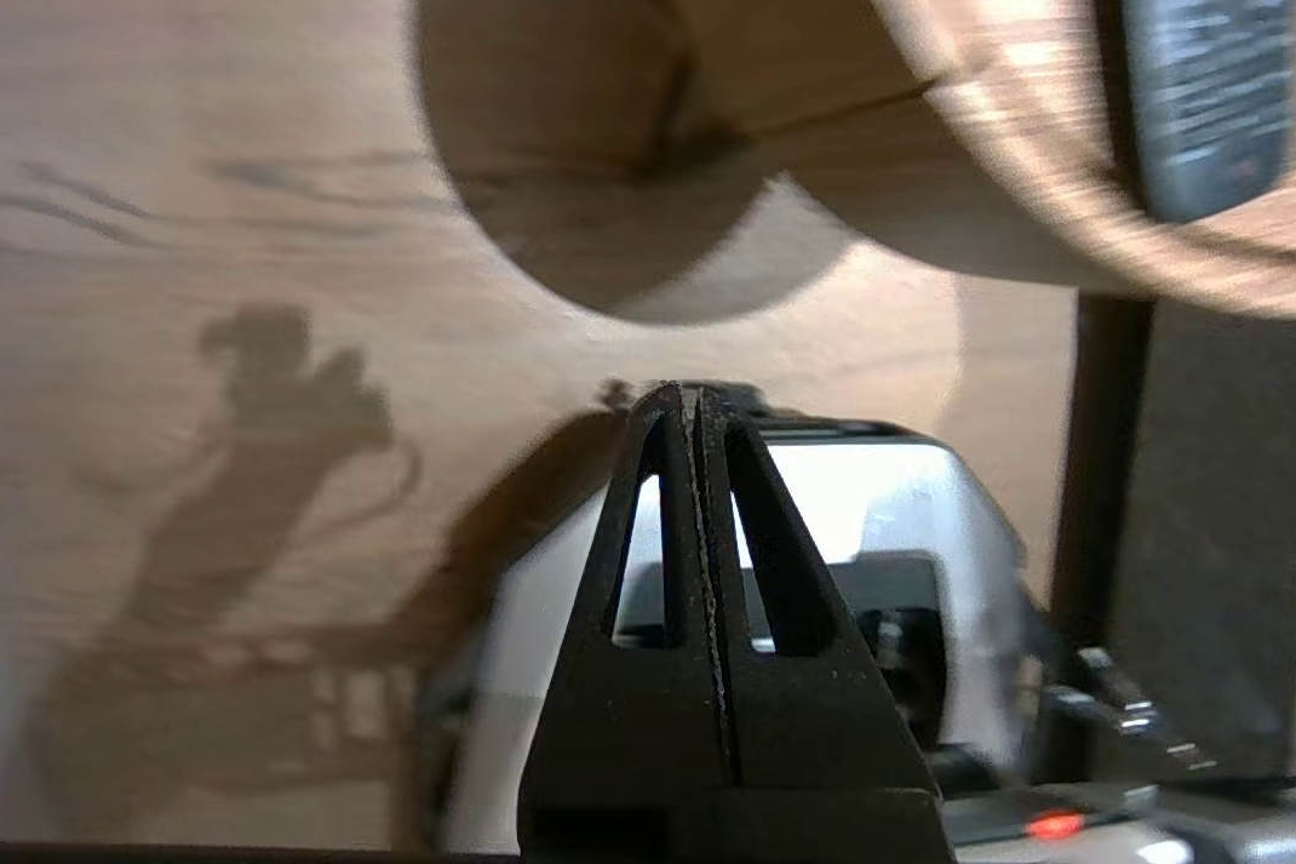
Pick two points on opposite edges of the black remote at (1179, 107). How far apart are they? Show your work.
Real span ≈ 5.6 cm
Endpoints: (1108, 107), (1292, 107)
Apparent span = 1292 - 1108 = 184 px
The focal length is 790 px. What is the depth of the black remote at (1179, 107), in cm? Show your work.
Distance = focal length · real span / apparent span = 790 · 5.6 / 184 = 24.0 cm
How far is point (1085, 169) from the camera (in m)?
0.236
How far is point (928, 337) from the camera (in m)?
0.868
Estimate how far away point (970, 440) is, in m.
0.901
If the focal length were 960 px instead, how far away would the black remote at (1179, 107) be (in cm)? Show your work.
Distance = focal length · real span / apparent span = 960 · 5.6 / 184 = 29.2 cm
